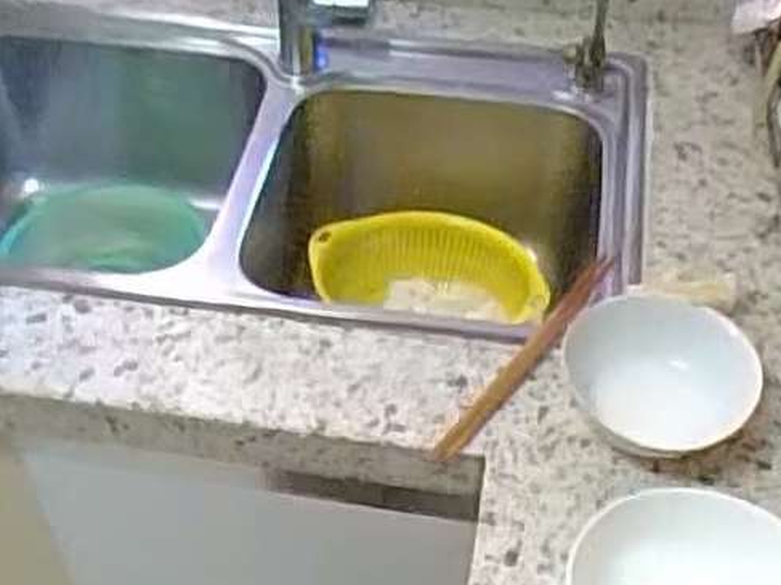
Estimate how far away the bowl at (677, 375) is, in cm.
76.5
